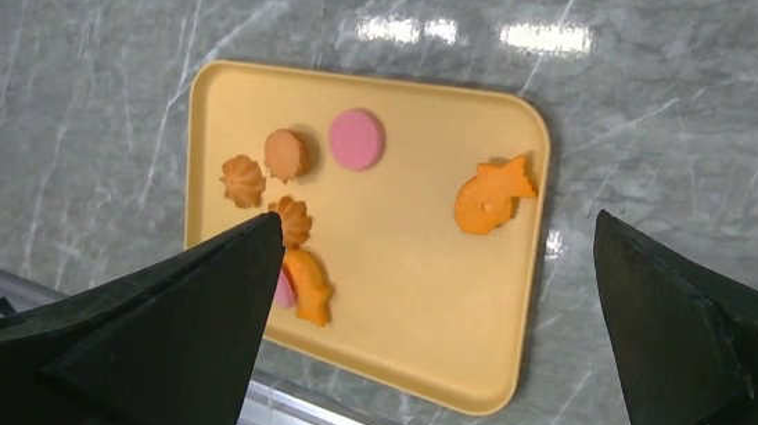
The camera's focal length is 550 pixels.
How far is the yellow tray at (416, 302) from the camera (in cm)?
42.1
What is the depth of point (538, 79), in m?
0.347
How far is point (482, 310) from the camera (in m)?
0.374
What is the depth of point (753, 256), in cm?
30.6
